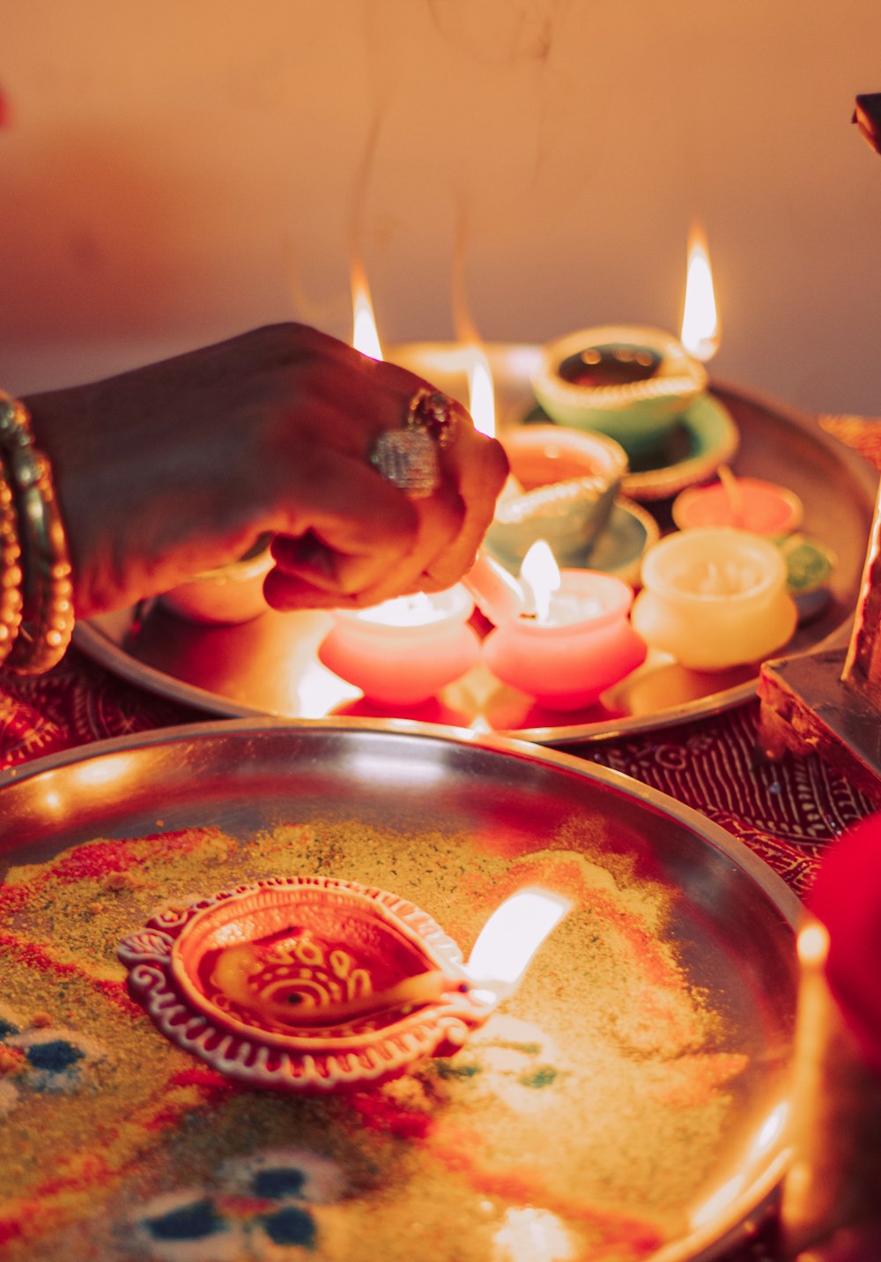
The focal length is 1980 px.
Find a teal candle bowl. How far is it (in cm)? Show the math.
Position in the image: (618, 384)
Endpoints: (534, 377), (705, 389)
Span in the image = √((705 − 534)² + (389 − 377)²) = 171 px
Real span ≈ 6.8 cm
Distance = focal length × real span / span in the image = 1980 × 6.8 / 171 = 78.7 cm
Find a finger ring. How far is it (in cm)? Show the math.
Position in the image: (417, 444)
Endpoints: (399, 487), (438, 390)
Span in the image = √((438 − 399)² + (487 − 390)²) = 105 px
Real span ≈ 2.9 cm
Distance = focal length × real span / span in the image = 1980 × 2.9 / 105 = 54.7 cm
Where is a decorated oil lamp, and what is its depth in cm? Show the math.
Position in the image: (323, 978)
Endpoints: (130, 990), (524, 967)
Span in the image = √((524 − 130)² + (990 − 967)²) = 395 px
Real span ≈ 10.3 cm
Distance = focal length × real span / span in the image = 1980 × 10.3 / 395 = 51.6 cm
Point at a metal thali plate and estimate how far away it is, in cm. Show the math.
Position in the image: (480, 700)
Endpoints: (89, 655), (871, 516)
Span in the image = √((871 − 89)² + (655 − 516)²) = 794 px
Real span ≈ 27.4 cm
Distance = focal length × real span / span in the image = 1980 × 27.4 / 794 = 68.3 cm
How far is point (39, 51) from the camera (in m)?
1.002
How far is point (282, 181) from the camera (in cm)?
105.5
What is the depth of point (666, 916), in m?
0.532
